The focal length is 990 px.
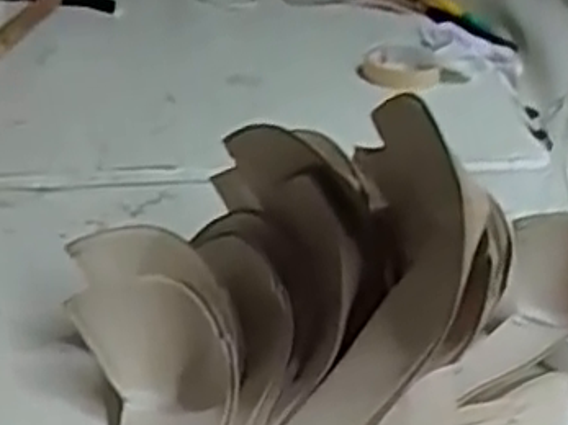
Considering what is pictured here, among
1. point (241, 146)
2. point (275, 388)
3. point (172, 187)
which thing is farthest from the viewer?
point (172, 187)

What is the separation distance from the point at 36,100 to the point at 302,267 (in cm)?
44.1

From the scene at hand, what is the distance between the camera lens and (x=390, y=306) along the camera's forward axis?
594 mm

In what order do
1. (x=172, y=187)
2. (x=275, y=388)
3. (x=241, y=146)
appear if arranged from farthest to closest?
(x=172, y=187)
(x=241, y=146)
(x=275, y=388)

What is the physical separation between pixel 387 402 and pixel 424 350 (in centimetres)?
3.7

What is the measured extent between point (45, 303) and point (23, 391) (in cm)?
6.0

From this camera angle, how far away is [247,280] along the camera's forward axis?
660mm

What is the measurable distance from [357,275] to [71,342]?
0.644 feet

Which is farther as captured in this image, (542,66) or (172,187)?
(542,66)

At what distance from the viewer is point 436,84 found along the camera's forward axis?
1.153m

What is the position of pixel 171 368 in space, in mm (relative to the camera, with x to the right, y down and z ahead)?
(-74, 102, 644)

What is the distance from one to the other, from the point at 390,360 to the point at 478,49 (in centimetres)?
71.2

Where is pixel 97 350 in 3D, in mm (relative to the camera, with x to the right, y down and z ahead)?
(-124, 92, 657)

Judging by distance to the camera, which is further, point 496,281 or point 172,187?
point 172,187

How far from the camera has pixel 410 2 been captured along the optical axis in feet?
4.728

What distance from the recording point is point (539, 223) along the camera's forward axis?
732 millimetres

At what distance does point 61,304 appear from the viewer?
2.114 ft

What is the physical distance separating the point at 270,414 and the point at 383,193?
0.196 meters

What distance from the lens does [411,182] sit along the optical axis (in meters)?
0.659

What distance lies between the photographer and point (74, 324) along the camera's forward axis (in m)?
0.651

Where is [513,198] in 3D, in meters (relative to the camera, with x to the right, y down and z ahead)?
(0.210, -0.012, 0.913)

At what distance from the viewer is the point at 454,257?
569 millimetres
